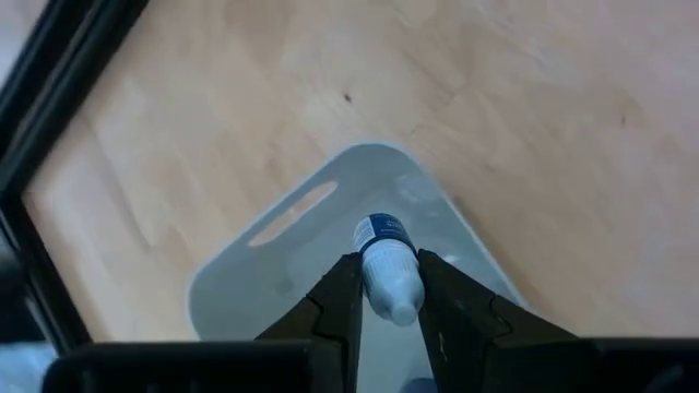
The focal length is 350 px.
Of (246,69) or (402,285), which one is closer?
(402,285)

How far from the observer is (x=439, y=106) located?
207 mm

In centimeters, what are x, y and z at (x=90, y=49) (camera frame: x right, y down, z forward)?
(-22.8, -13.1, 30.5)

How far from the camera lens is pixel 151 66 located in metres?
0.298

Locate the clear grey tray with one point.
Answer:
[284,213]

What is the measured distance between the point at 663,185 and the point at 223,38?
0.290m

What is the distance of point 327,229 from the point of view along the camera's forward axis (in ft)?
0.782

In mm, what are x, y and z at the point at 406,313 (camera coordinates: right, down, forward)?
(13, 27, 83)

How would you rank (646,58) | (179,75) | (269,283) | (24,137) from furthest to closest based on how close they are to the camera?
(24,137)
(179,75)
(269,283)
(646,58)

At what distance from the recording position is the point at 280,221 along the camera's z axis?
9.94 inches

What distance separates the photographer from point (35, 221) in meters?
0.373

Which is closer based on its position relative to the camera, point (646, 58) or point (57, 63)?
point (646, 58)

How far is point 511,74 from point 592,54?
0.124 feet

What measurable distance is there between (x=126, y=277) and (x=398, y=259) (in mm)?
322

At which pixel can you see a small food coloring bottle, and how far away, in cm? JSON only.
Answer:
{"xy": [382, 251], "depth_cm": 9.6}

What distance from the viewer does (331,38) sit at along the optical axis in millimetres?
232

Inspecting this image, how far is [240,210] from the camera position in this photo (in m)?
0.267

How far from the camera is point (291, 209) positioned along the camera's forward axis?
0.817 feet

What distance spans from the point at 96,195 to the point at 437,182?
0.319 metres
